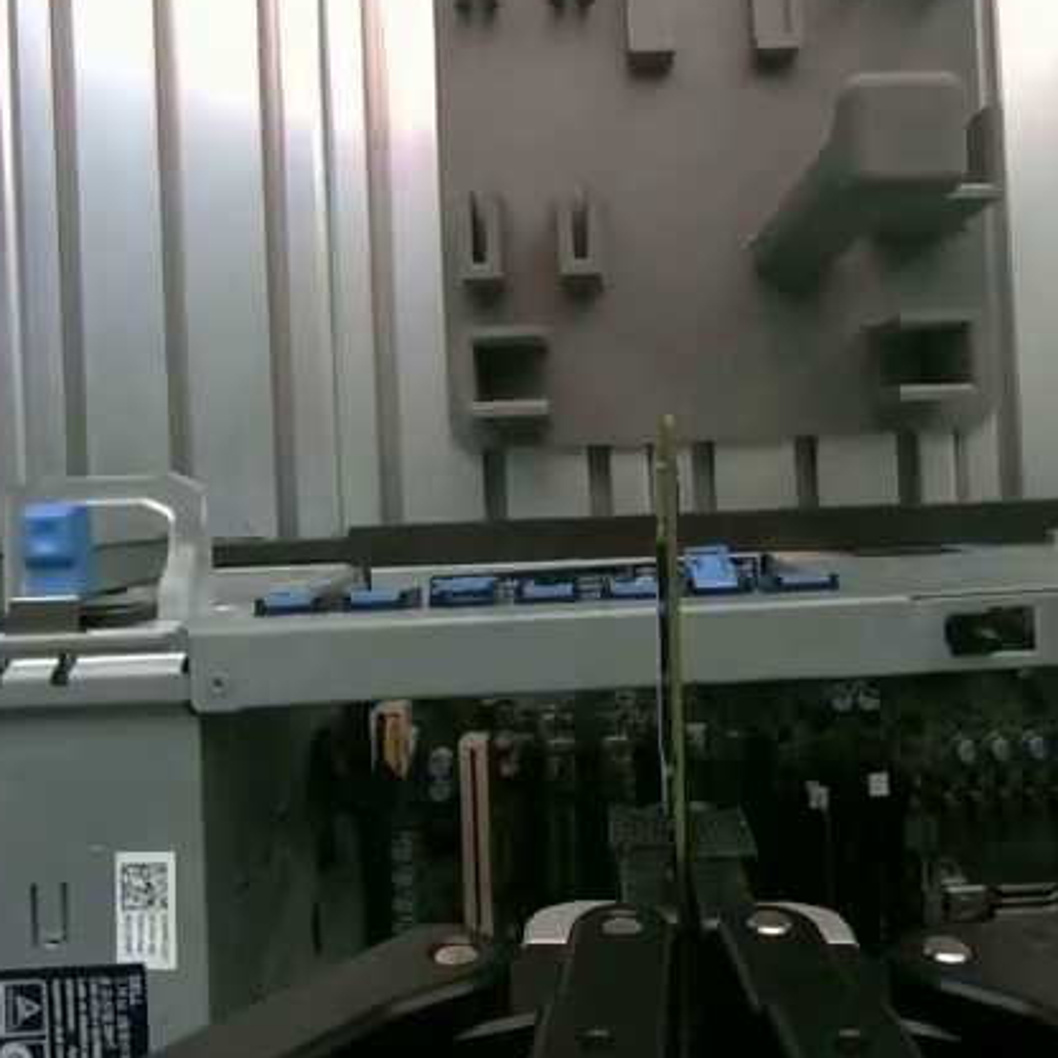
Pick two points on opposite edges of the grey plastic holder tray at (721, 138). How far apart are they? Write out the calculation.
True span ≈ 20.2 cm
Edges: (442, 158), (996, 137)
Span in pixels = sqrt((996 - 442)^2 + (158 - 137)^2) = 554 px
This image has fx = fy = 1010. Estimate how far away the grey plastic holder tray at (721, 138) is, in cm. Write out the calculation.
Depth = focal length * true span / span in pixels = 1010 * 20.2 / 554 = 36.8 cm
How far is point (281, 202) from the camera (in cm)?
38.5
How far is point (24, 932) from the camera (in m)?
0.22
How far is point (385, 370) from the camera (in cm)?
38.3
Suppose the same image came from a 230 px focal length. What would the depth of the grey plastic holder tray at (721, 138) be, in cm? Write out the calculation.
Depth = focal length * true span / span in pixels = 230 * 20.2 / 554 = 8.4 cm
